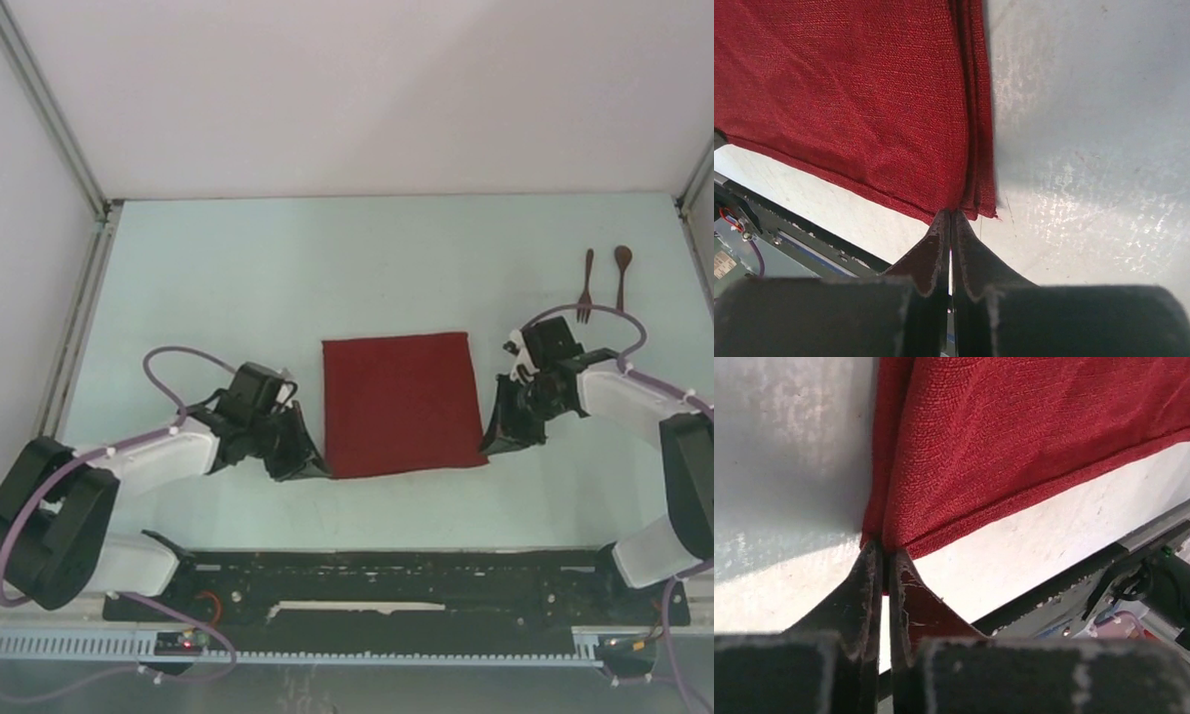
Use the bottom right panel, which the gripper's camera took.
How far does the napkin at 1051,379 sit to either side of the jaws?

right: 6.0cm

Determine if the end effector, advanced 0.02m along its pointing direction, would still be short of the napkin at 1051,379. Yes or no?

yes

